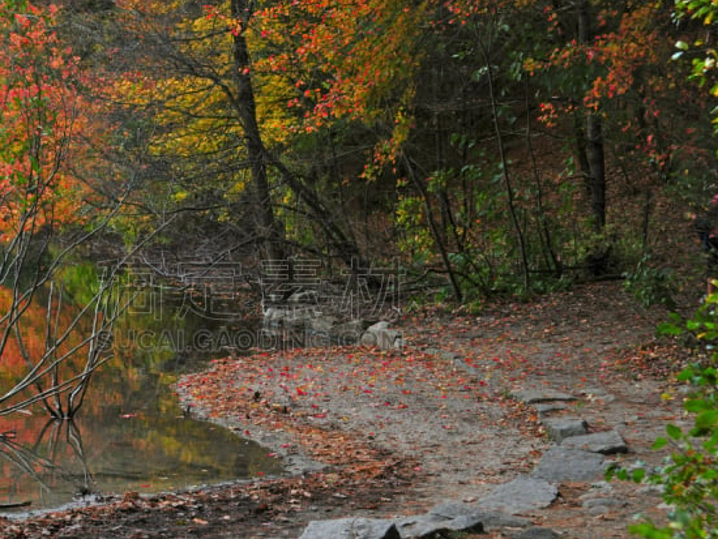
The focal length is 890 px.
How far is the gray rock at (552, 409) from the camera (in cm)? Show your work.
Opposite edges: (535, 410), (567, 405)
Actual size ≈ 31.6 cm
Size in pixels = sqrt((567 - 535)^2 + (410 - 405)^2) = 32 px
Distance from the camera = focal length * actual size / size in pixels = 890 * 31.6 / 32 = 878.9 cm
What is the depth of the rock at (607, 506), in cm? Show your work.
Opposite edges: (584, 509), (622, 500)
Actual size ≈ 25.3 cm
Size in pixels = sqrt((622 - 584)^2 + (509 - 500)^2) = 39 px
Distance from the camera = focal length * actual size / size in pixels = 890 * 25.3 / 39 = 577.4 cm
